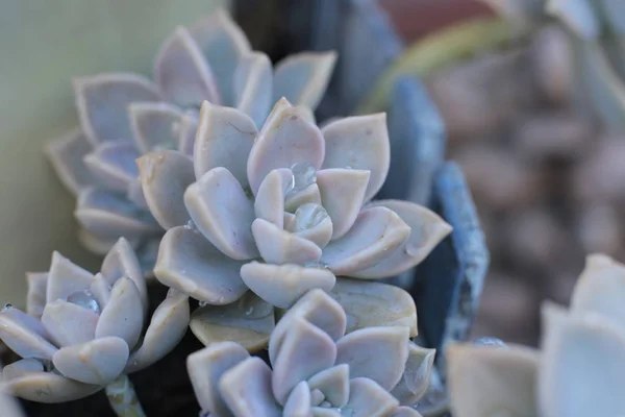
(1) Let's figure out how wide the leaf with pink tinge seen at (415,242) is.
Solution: approx. 22 mm
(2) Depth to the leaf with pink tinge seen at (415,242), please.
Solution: approx. 269 mm
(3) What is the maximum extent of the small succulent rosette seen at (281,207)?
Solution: approx. 72 mm
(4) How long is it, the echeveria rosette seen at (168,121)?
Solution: approx. 87 mm
